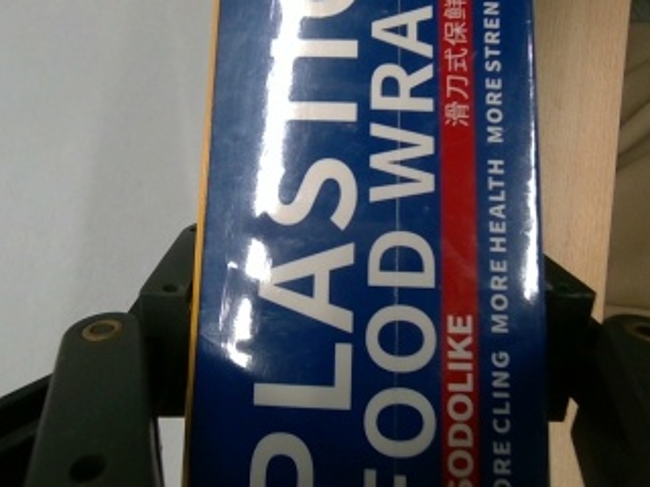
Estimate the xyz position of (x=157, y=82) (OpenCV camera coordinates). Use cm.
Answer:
(-6.6, -6.3, 16.9)

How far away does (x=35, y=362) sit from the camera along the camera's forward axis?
6.00 inches

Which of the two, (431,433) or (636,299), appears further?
(636,299)

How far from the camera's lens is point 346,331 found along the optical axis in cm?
6.9

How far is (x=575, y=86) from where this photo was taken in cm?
20.2

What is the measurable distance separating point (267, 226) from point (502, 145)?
4.0 cm

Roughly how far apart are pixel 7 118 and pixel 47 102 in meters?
0.017

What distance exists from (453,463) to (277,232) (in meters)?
0.043

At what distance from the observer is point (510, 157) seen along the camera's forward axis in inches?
2.85

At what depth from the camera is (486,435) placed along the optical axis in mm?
66

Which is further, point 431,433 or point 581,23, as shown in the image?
point 581,23

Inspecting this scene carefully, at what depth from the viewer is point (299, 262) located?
0.071 metres

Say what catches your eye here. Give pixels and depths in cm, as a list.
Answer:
- box [366,234]: 7.1 cm

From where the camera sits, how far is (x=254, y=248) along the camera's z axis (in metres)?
0.072

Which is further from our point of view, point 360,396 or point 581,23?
point 581,23

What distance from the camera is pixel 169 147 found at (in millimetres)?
166

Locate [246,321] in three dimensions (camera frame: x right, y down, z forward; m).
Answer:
(-0.012, 0.012, 0.069)

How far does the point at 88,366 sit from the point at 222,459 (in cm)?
2.4
